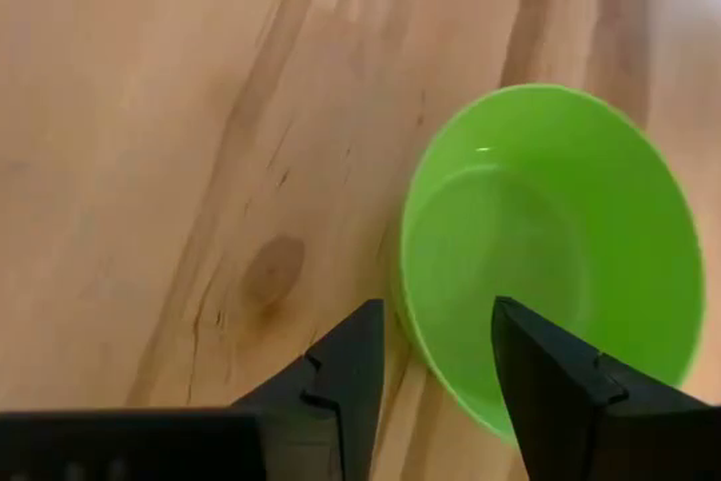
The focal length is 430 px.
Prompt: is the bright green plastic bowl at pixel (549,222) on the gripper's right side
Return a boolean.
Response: True

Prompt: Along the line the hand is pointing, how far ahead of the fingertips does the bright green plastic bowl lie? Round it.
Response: Around 8 centimetres.

